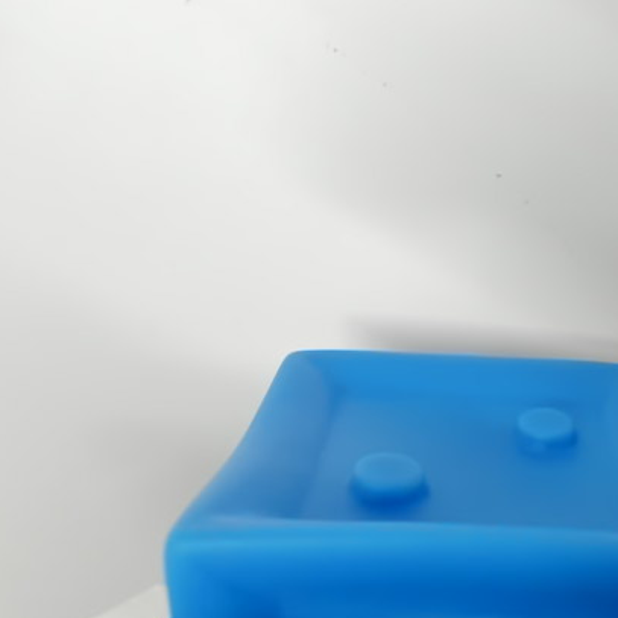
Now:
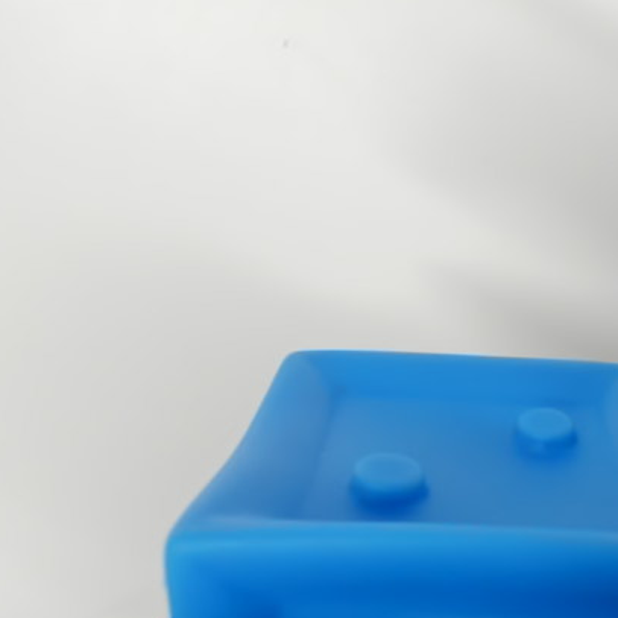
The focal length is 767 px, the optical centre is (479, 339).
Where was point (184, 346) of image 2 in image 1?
[52, 451]
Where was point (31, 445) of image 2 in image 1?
out of view
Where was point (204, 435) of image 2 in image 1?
[87, 574]
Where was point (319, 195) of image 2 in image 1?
[246, 229]
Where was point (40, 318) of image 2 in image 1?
out of view
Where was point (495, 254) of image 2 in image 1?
[513, 316]
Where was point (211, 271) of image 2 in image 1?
[87, 341]
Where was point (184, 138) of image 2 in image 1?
[36, 144]
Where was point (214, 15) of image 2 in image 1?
out of view
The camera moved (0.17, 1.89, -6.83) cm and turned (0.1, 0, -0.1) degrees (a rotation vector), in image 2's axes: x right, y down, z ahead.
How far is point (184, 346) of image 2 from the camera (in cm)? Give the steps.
In image 1: (52, 451)
Lens distortion: small
Corrected for the turn = (52, 451) rotated by (-0.1, 0, 0.1) degrees = (52, 452)
Disparity in x = 52 - 184 = -132 px
Pixels from centre = 52 - 479 = -427 px
Depth = (focal length * move right - pixels from centre * move ahead) / disparity = (767 * 0.17 - (-427) * (-6.83)) / (-132) = (130.39 - 2916.41) / (-132) = -2786.02 / (-132) = 21.1 cm
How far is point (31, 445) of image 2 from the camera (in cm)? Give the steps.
In image 1: out of view, so can't triangulate
Estimated depth: about 22.0 cm
